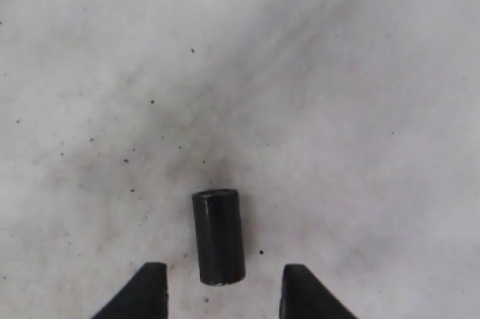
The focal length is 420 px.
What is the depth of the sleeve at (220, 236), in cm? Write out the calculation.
Real size ≈ 1.7 cm
Edge pixels: (196, 239), (241, 235)
Apparent size = √((241 - 196)² + (239 - 235)²) = 45 px
Distance = focal length · real size / apparent size = 420 · 1.7 / 45 = 15.9 cm
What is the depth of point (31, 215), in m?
0.17
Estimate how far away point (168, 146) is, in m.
0.17
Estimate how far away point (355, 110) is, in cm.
17.6
